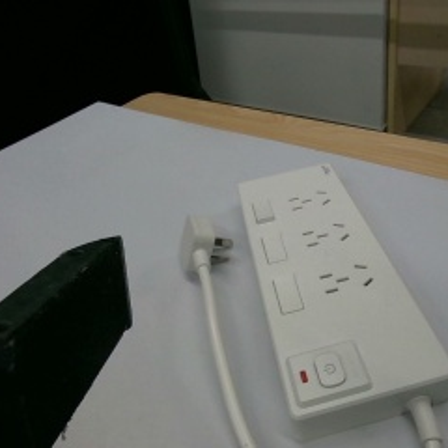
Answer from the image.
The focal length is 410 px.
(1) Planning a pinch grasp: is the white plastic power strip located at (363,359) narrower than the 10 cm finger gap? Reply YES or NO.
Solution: YES
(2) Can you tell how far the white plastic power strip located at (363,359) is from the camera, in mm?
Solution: 210 mm
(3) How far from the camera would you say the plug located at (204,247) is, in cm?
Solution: 29.1 cm
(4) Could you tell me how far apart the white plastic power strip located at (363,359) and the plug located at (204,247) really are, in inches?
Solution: 5.4 in
